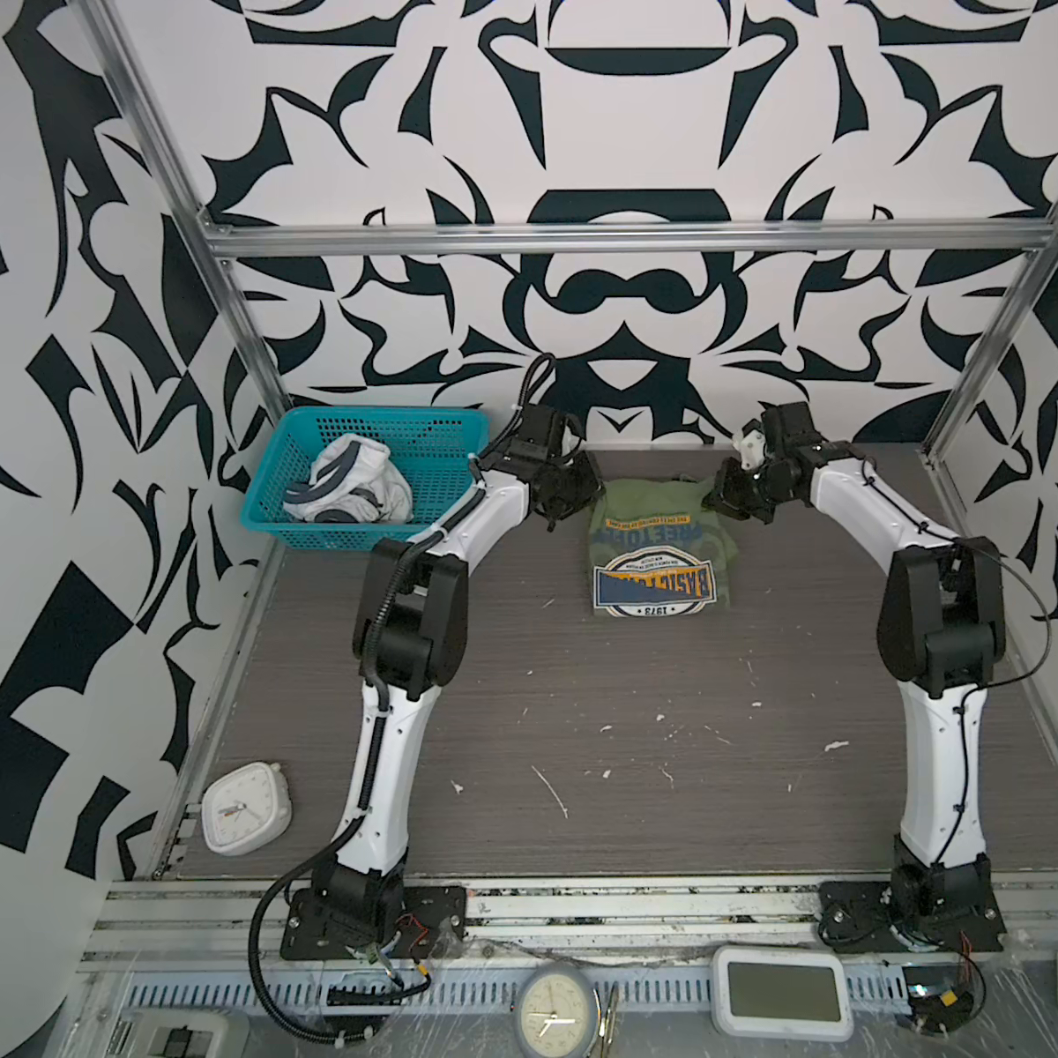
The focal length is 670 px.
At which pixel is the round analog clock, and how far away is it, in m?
(555, 1004), 0.669 m
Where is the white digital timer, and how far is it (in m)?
(756, 994), 0.673 m
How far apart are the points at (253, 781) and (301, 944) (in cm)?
19.6
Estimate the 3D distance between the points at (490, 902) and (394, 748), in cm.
27.6
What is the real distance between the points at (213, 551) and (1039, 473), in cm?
124.6
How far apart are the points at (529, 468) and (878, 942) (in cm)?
65.4
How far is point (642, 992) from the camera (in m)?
0.71
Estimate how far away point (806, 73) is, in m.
0.81
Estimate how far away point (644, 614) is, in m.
0.99
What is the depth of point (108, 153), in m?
0.79
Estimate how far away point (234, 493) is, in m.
1.04
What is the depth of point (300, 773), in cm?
86.2
